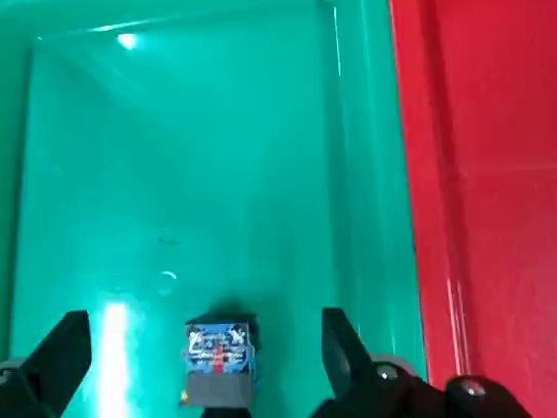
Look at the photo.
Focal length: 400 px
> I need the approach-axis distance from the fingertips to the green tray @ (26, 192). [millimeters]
Approx. 110 mm.
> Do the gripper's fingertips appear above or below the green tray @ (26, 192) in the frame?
The gripper's fingertips appear below the green tray @ (26, 192) in the frame.
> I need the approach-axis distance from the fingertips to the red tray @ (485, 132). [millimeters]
Approx. 63 mm.
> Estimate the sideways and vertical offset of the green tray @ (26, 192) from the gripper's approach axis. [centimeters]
Move the gripper 12.8 cm left and 3.0 cm up.
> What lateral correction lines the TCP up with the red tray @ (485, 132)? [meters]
Probably 0.144 m right.
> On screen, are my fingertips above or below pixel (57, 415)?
The fingertips appear above pixel (57, 415) in the image.
